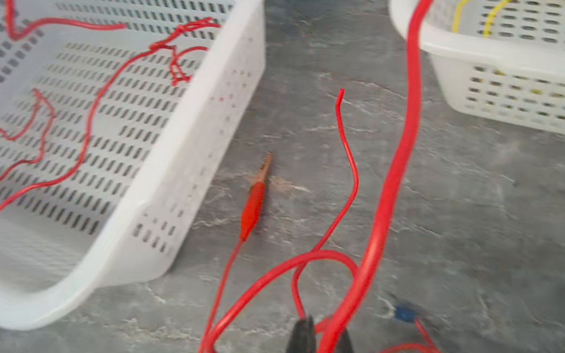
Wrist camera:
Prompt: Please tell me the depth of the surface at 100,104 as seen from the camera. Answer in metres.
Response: About 0.370 metres.

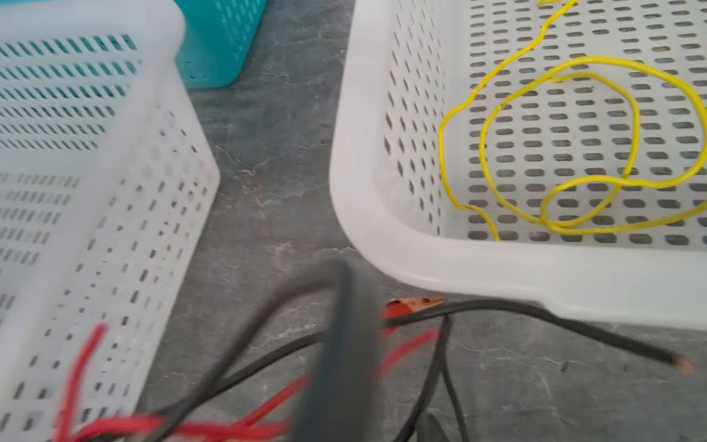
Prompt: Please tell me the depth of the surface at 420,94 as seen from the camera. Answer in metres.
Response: About 0.173 metres.

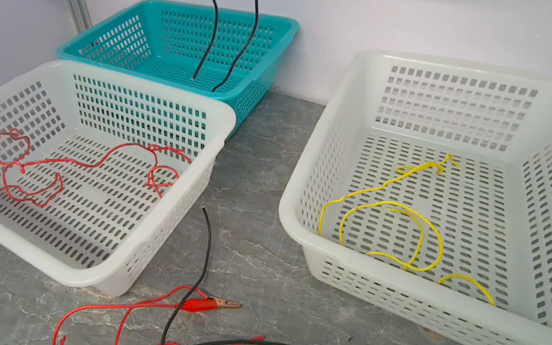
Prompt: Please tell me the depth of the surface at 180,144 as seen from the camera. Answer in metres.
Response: About 0.444 metres.

